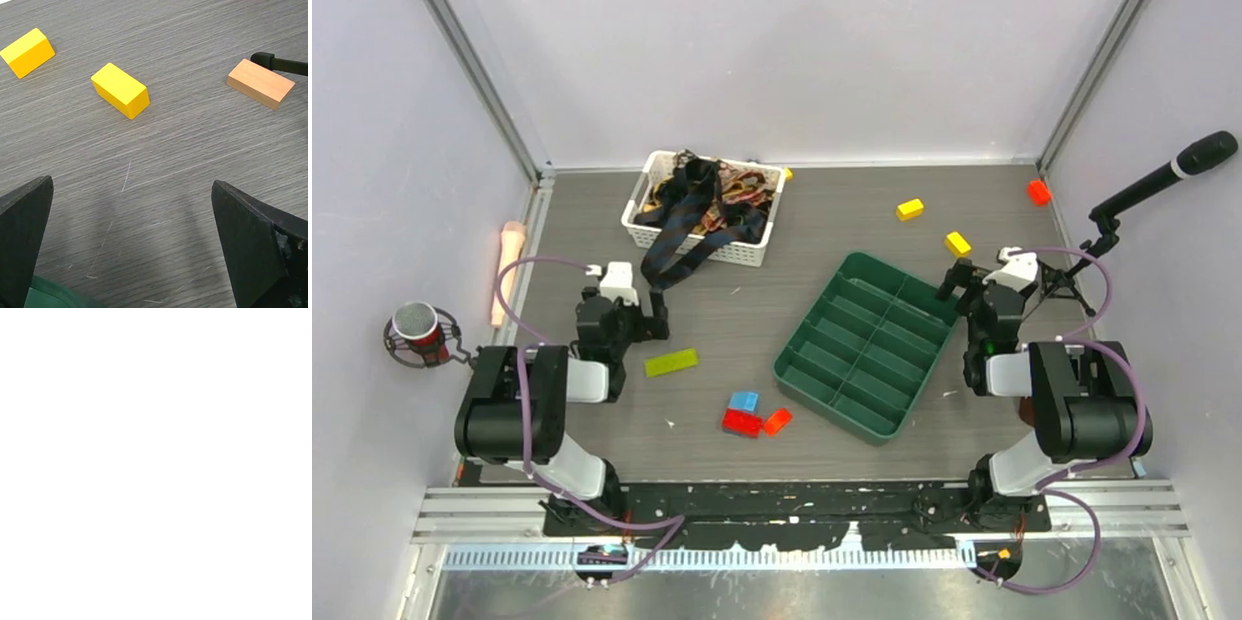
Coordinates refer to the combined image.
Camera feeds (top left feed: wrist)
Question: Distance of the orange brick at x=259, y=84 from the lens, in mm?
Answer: about 239 mm

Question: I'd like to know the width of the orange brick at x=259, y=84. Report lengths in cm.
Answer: about 2.9 cm

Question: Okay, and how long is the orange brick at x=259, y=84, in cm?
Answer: about 5.0 cm

